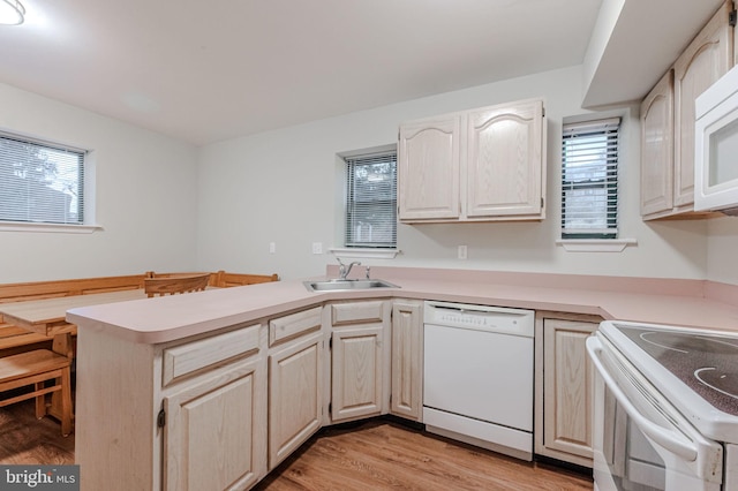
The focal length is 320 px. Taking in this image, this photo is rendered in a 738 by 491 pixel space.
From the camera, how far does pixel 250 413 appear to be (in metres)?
1.39

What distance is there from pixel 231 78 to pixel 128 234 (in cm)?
196

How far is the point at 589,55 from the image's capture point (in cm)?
181

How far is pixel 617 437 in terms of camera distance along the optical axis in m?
0.95

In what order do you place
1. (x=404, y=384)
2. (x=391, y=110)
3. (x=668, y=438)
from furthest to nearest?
(x=391, y=110) → (x=404, y=384) → (x=668, y=438)

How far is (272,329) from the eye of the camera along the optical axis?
1.51m

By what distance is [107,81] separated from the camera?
2.33 m

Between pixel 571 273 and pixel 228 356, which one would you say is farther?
pixel 571 273

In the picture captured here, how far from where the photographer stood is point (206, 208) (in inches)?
147

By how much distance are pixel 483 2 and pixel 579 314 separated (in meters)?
1.60

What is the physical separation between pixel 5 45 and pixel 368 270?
2.63m

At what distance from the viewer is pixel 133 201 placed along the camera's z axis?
10.4ft

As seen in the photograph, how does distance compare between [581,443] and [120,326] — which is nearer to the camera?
[120,326]

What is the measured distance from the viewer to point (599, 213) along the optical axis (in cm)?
215

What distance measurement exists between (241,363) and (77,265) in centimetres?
251

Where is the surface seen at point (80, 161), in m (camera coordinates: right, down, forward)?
(-2.64, -0.77, 2.92)

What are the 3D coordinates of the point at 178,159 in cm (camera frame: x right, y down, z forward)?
(-214, -96, 358)

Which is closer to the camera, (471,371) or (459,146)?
(471,371)

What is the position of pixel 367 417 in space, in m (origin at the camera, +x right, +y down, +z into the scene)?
(-0.01, 1.08, 1.99)

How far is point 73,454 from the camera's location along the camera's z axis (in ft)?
5.85

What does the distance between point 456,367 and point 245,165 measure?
2.92 metres

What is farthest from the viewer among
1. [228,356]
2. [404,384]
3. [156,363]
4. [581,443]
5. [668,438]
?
[404,384]

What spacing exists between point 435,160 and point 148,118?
271 centimetres
